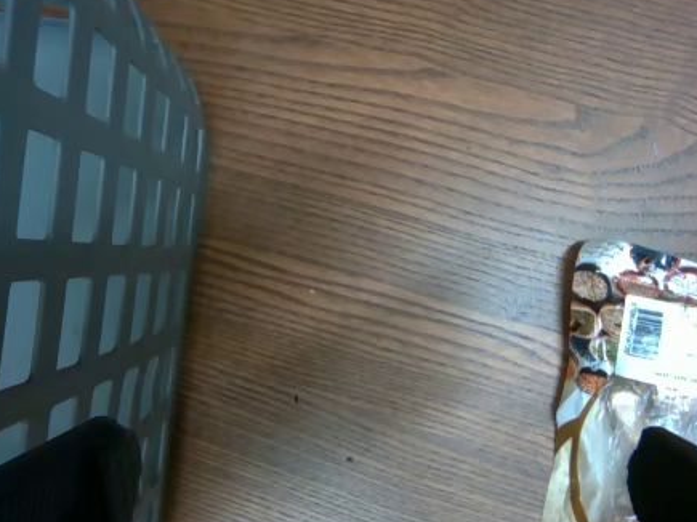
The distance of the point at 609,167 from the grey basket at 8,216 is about 27.3 centimetres.
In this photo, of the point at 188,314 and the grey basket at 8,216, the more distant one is the point at 188,314.
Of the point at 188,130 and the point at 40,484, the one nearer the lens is the point at 40,484.
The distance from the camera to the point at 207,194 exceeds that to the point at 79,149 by 14.7 centimetres.
